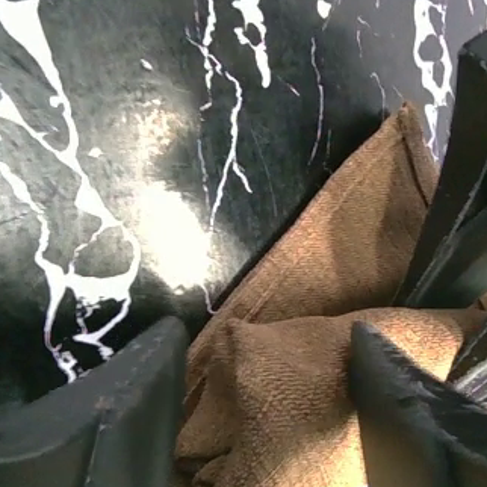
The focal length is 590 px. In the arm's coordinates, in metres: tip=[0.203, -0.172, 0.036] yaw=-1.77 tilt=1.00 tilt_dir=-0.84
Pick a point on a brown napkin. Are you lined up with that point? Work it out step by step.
Brown napkin: at (266, 452)
Spot straight below the gripper: (226, 322)
Error right in the picture ≈ -0.008 m, after correcting for the viewing angle (in raw pixels, the point is right of the landing spot)
Error up in the picture ≈ -0.026 m
Picture right, in the arm's axes = (cos(yaw), sin(yaw)) = (cos(-1.77), sin(-1.77)) = (-0.198, -0.980)
Picture up, in the arm's axes = (-sin(yaw), cos(yaw)) = (0.980, -0.198)
Move = error right × picture right + error up × picture up = -0.008 × (-0.198, -0.980) + (-0.026) × (0.980, -0.198) = (-0.024, 0.013) m
Goal = tip + move = (0.203, -0.172) + (-0.024, 0.013) = (0.179, -0.159) m
Distance to move = √((-0.024)² + 0.013²) = 0.027 m
Lined up (within 0.02 m)? 0.027 ≥ 0.02, so no
